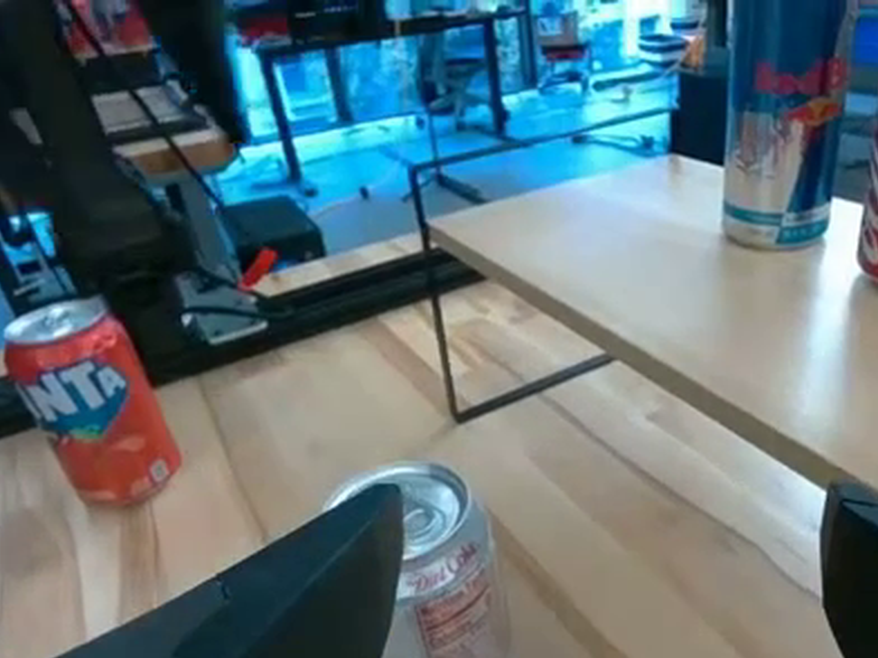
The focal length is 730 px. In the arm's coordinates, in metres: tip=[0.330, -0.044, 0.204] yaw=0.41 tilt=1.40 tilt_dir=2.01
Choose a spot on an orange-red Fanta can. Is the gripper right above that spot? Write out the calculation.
Orange-red Fanta can: pixel (92, 401)
Spot straight below the gripper: below the image
Offset right in the image ≈ -0.298 m
Offset up in the image ≈ 0.279 m
Image right, in the arm's axes = (cos(yaw), sin(yaw)) = (cos(0.41), sin(0.41)) = (0.917, 0.399)
Image up, in the arm's axes = (-sin(yaw), cos(yaw)) = (-0.399, 0.917)
Move = offset right × image right + offset up × image up = -0.298 × (0.917, 0.399) + 0.279 × (-0.399, 0.917) = (-0.385, 0.137) m
Goal = tip + move = (0.330, -0.044) + (-0.385, 0.137) = (-0.055, 0.093) m
Distance to move = √((-0.385)² + 0.137²) = 0.409 m
Lined up (within 0.02 m)? 0.409 ≥ 0.02, so no
